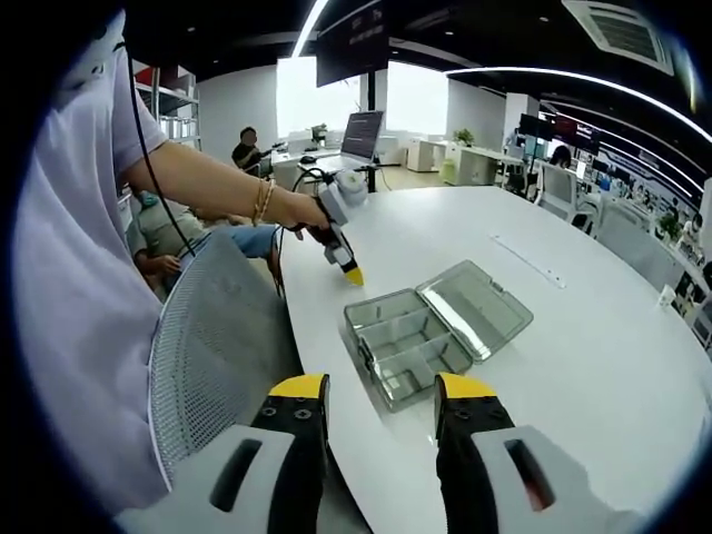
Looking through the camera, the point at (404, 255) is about 54.5 centimeters away.
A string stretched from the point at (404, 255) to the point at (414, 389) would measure 33.4 centimeters.
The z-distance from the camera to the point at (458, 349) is 27.9 centimeters.
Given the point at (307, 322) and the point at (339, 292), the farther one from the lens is the point at (339, 292).
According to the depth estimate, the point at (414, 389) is 27.1 centimeters from the camera.
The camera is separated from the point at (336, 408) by 25.2 centimeters.
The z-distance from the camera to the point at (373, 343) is 32.6 centimeters.
